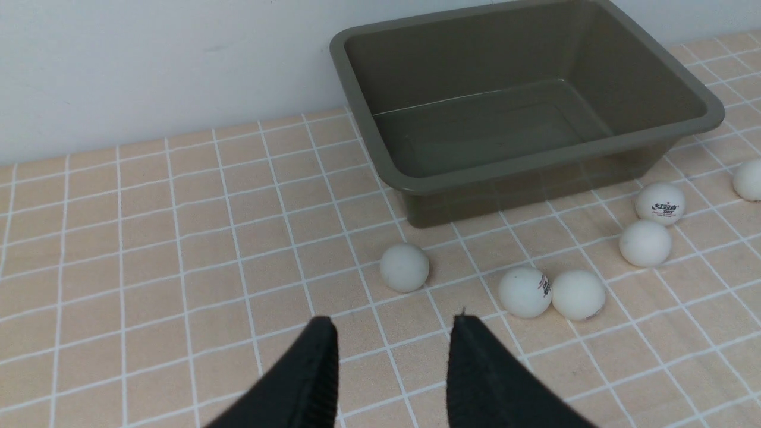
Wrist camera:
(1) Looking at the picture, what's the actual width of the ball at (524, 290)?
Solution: 3.9 centimeters.
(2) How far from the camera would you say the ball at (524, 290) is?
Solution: 40.5 centimeters.
